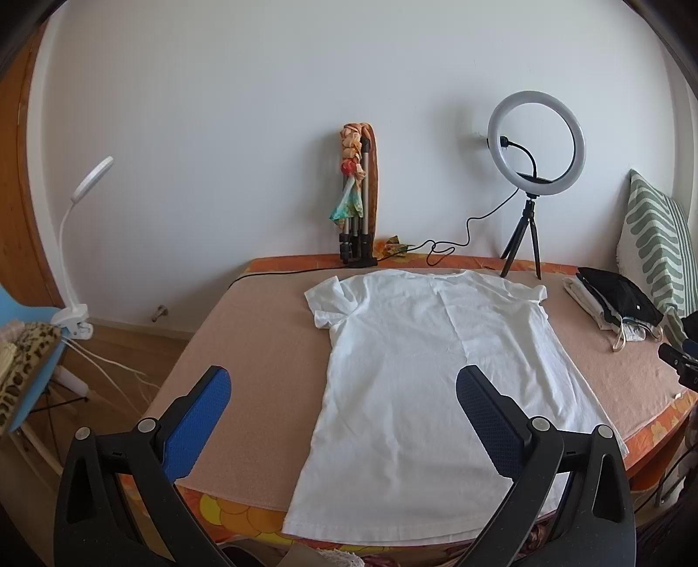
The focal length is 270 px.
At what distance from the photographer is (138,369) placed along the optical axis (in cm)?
74.0

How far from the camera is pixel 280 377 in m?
0.342

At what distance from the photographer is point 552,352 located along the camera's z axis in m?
0.327

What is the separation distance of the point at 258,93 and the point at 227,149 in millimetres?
156

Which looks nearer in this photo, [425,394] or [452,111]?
[425,394]

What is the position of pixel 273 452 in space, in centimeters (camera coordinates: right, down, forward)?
(-7.7, 17.7, 24.5)

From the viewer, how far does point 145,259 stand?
2.358ft

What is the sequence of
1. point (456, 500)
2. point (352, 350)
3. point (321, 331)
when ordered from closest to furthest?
point (456, 500)
point (352, 350)
point (321, 331)

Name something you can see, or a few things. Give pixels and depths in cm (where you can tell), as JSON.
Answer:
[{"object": "white T-shirt", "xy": [419, 371], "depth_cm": 33.5}, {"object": "clip lamp", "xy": [71, 315]}, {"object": "tan blanket", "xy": [262, 340], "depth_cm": 40.8}, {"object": "folded tripod", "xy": [365, 185], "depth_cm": 54.3}]

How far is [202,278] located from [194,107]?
50.3 cm

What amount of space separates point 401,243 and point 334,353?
0.393m

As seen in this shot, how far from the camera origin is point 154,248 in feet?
2.284

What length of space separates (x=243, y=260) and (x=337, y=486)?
2.076 feet

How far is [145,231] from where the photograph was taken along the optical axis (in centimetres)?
66.5

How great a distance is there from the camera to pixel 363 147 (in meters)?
0.500

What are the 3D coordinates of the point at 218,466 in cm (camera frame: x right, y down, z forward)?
(-13.7, 19.3, 22.2)

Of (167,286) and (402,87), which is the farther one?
(167,286)

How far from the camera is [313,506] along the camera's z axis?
0.615 ft
